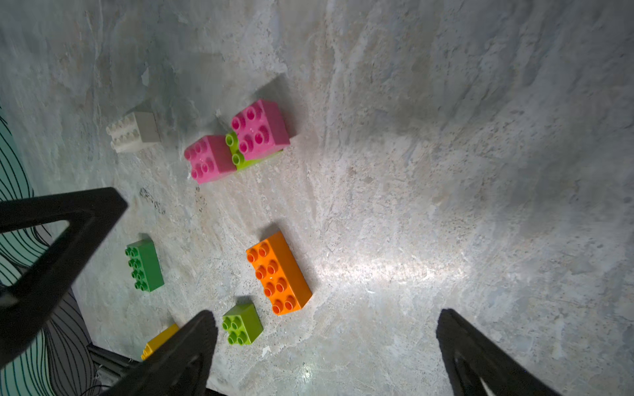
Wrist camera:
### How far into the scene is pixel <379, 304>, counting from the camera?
Around 17.8cm.

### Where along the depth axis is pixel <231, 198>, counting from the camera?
Around 23.1cm.

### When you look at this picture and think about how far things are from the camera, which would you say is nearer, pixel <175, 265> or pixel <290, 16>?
Pixel <290, 16>.

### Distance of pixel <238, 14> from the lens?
Around 18.6cm.

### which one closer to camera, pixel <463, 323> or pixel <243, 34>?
Pixel <463, 323>.

